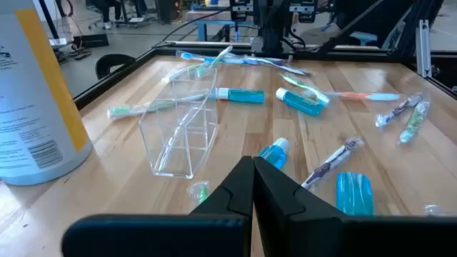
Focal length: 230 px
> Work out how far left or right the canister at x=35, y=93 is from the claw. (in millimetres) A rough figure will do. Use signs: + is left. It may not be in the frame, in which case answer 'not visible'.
+217
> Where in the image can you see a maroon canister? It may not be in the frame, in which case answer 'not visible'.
not visible
